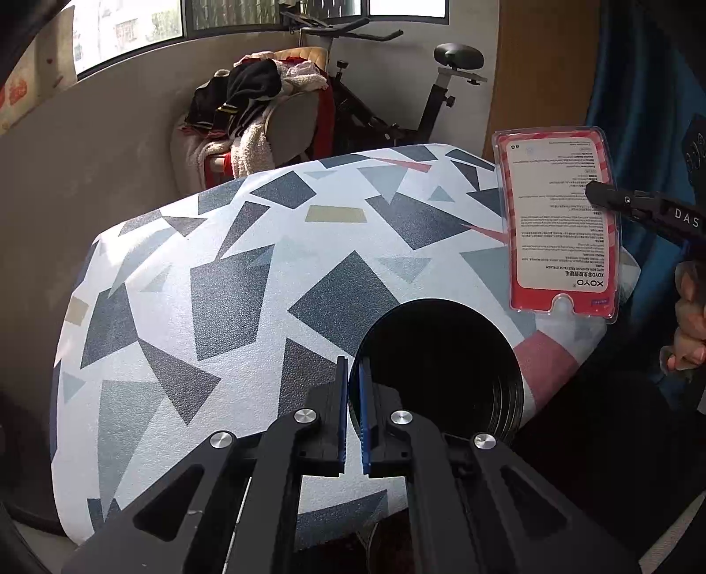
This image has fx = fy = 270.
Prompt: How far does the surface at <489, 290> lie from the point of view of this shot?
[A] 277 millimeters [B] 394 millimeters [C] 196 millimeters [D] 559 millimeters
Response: [A] 277 millimeters

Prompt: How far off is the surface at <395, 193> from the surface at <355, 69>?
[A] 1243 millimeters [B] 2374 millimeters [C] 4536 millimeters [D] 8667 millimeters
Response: [A] 1243 millimeters

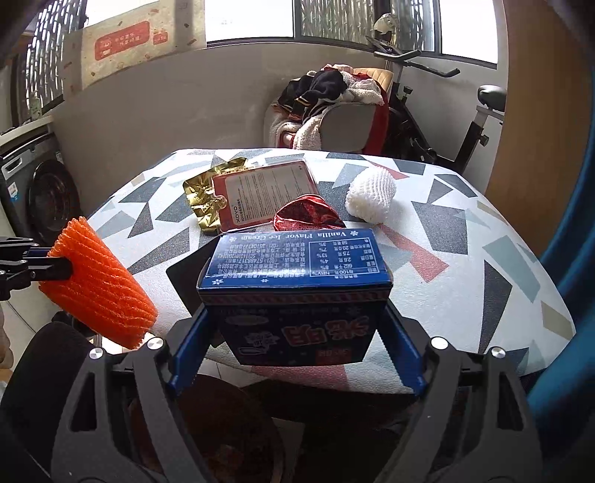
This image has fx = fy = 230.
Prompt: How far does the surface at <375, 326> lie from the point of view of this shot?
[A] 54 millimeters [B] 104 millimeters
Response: [B] 104 millimeters

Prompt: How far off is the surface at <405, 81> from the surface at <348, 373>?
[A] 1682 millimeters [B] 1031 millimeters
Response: [A] 1682 millimeters

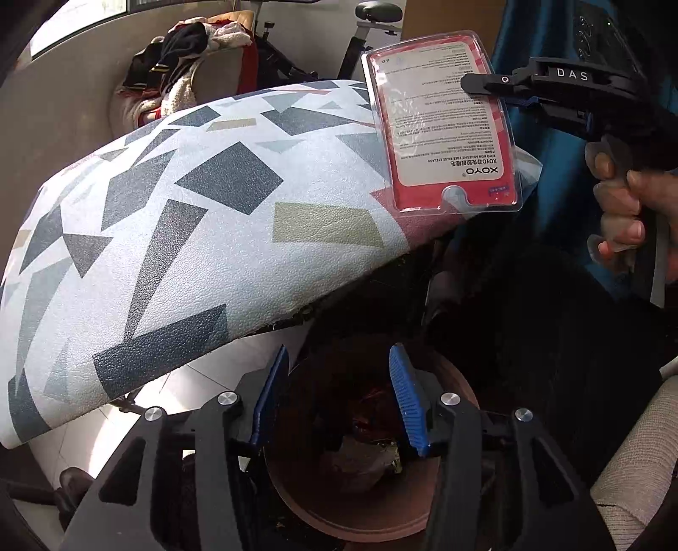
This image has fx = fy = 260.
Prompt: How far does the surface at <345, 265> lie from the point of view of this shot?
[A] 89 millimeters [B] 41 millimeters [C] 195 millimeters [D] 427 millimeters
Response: [C] 195 millimeters

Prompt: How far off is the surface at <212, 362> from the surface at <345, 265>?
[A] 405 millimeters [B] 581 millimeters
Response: [B] 581 millimeters

